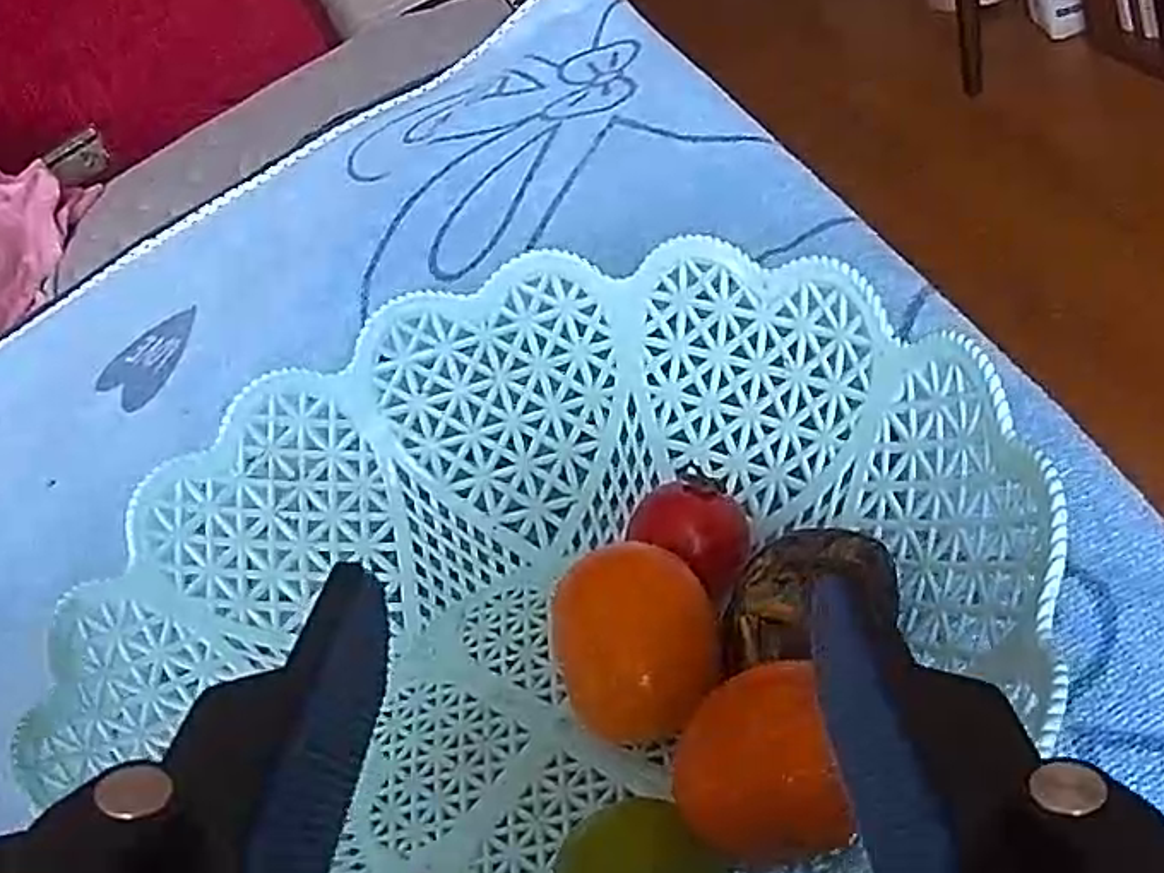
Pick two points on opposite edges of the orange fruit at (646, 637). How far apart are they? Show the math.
Actual size ≈ 3.3 cm
Opposite edges: (559, 667), (715, 615)
Apparent size = √((715 - 559)² + (667 - 615)²) = 164 px
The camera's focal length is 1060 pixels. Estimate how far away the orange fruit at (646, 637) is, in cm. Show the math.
Depth = focal length · actual size / apparent size = 1060 · 3.3 / 164 = 21.3 cm
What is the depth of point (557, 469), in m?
0.274
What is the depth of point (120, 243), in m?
1.857
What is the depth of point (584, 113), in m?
0.461
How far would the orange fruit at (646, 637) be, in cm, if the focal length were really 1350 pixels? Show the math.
Depth = focal length · actual size / apparent size = 1350 · 3.3 / 164 = 27.2 cm
